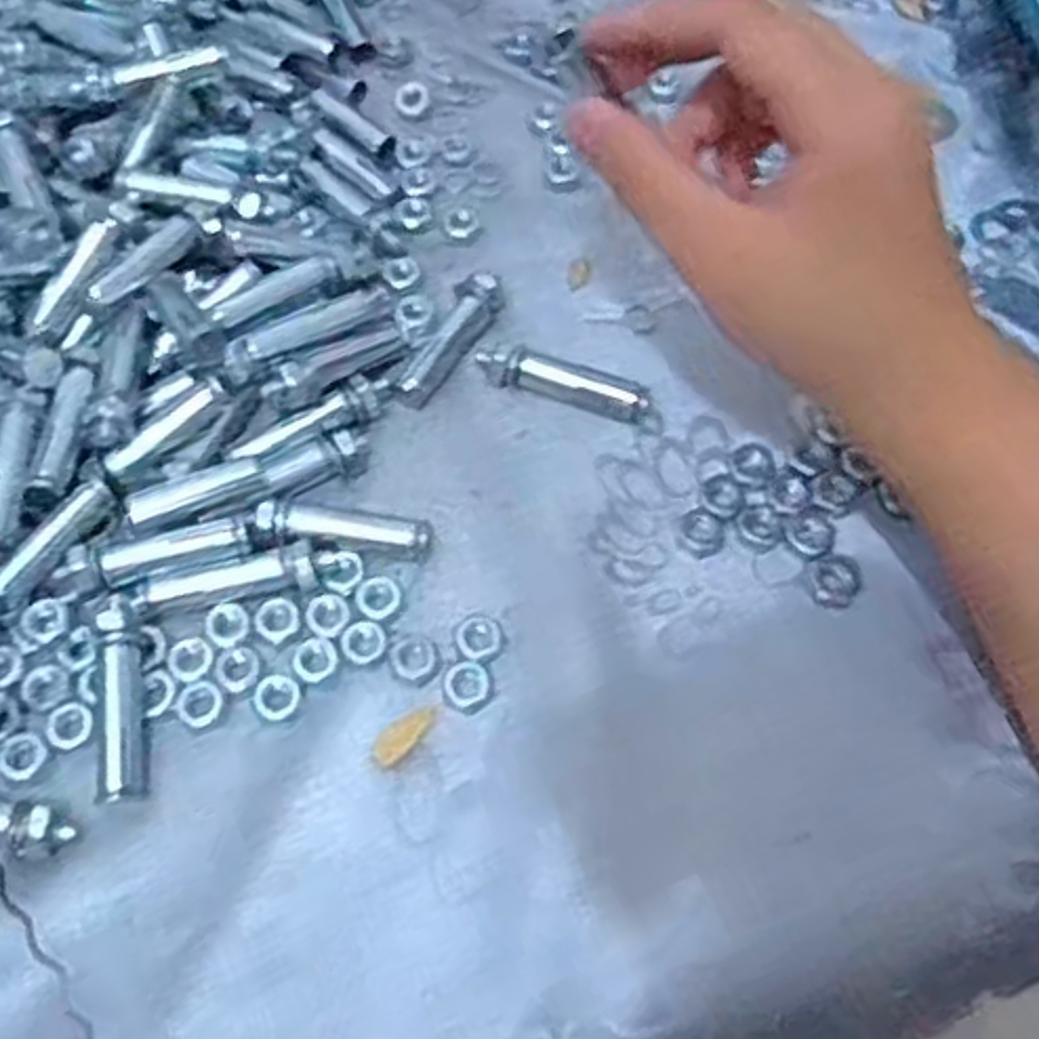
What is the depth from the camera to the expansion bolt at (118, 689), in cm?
32.6
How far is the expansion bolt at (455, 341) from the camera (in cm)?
38.9
